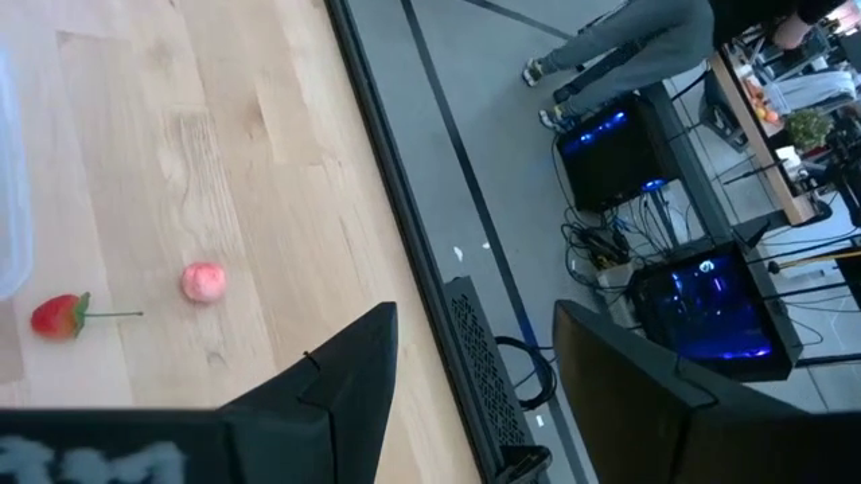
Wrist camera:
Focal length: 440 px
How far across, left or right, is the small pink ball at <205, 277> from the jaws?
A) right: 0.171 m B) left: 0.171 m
B
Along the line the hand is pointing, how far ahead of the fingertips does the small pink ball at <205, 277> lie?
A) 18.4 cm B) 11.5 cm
A
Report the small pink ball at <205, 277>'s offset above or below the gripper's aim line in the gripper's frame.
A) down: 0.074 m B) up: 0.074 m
A
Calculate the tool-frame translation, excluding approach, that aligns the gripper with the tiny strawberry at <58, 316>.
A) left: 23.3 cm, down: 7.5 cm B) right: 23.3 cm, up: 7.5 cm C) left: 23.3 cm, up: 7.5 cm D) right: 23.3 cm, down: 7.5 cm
A
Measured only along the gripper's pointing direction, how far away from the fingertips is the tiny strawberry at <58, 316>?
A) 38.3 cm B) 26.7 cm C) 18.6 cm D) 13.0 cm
D
